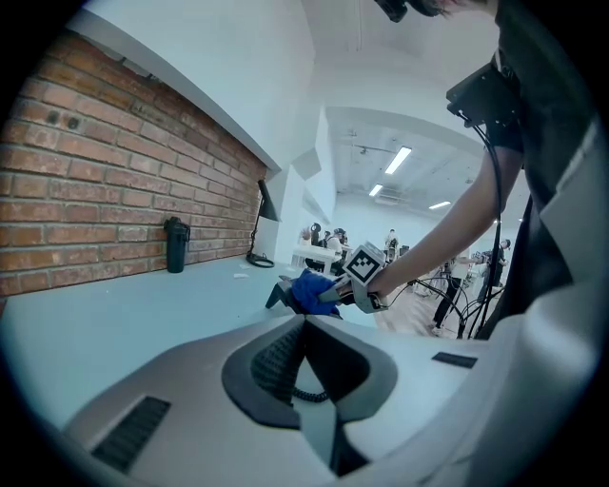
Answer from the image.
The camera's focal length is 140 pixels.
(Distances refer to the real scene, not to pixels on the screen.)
distance from the spot at (x=313, y=241) to the spot at (x=417, y=251) is roughly 2663 mm
The distance from the camera to the spot at (x=391, y=134) is 2420 mm.
The distance from the camera to the spot at (x=184, y=185) is 473 mm.
As the crow flies, the spot at (x=412, y=318) to the spot at (x=184, y=185) is 3390 mm.
